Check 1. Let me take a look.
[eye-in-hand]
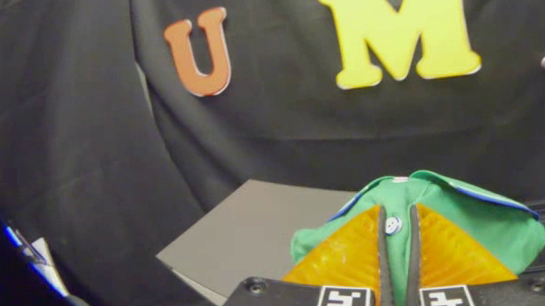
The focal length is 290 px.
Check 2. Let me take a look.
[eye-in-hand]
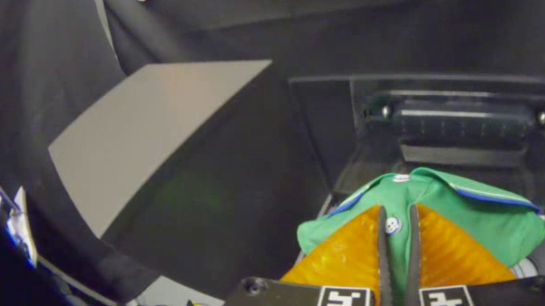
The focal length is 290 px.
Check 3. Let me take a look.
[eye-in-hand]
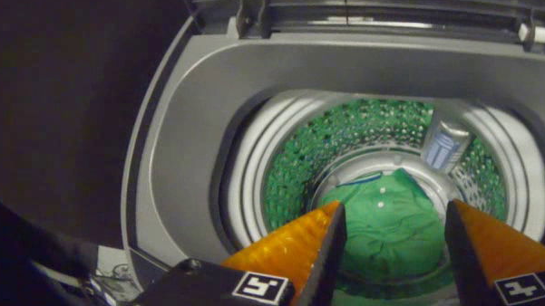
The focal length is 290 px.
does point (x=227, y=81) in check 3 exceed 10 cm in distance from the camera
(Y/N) Y.
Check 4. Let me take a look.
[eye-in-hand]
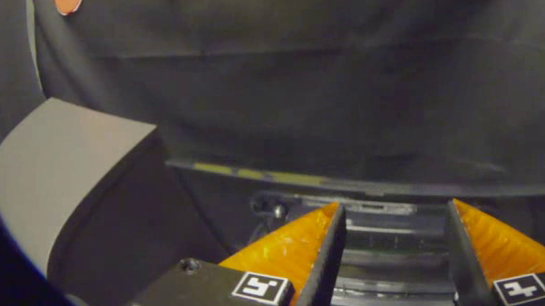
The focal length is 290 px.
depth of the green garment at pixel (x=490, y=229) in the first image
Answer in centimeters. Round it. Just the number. 12
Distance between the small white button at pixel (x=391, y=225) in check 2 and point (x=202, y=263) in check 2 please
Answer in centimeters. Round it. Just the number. 27
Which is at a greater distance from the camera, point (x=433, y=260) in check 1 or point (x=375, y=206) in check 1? point (x=375, y=206) in check 1
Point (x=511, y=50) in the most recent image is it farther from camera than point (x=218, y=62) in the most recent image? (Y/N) N.
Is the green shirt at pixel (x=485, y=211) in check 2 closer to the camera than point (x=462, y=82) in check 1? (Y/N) Y.
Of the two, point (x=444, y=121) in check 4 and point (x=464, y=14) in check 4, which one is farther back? point (x=444, y=121) in check 4
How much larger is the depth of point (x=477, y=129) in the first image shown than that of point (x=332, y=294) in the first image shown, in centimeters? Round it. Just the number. 53
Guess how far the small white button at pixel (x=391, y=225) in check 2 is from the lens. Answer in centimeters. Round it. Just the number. 13
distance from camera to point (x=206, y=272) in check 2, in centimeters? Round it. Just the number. 32
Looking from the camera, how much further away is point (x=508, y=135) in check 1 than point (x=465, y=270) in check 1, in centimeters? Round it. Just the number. 49
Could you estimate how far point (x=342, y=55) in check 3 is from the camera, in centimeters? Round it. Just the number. 18
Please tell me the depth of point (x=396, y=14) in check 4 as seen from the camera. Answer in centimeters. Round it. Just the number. 42
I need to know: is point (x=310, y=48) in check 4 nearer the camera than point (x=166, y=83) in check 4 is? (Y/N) Y.
